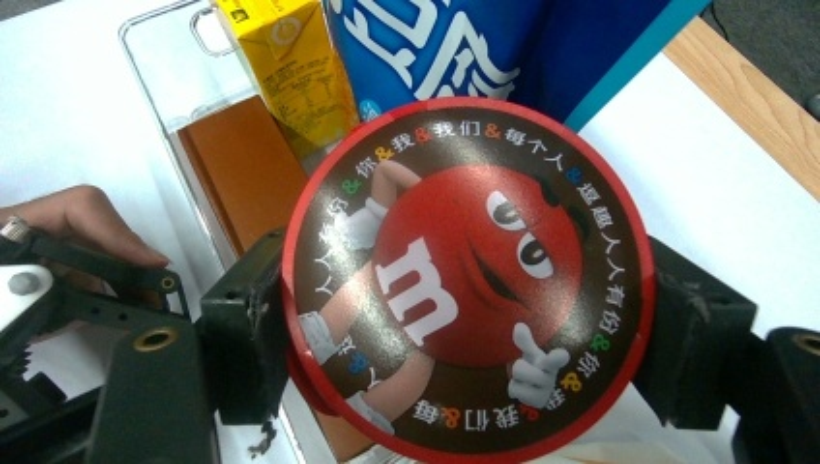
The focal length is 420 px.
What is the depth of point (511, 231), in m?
0.080
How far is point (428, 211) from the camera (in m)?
0.081
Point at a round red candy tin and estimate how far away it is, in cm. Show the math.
Position in the image: (468, 271)
Edges: (285, 279), (652, 279)
Span in pixels = 652 - 285 = 367 px
Real span ~ 6.8 cm
Depth = focal length * real span / span in pixels = 420 * 6.8 / 367 = 7.8 cm
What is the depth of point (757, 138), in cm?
31.6
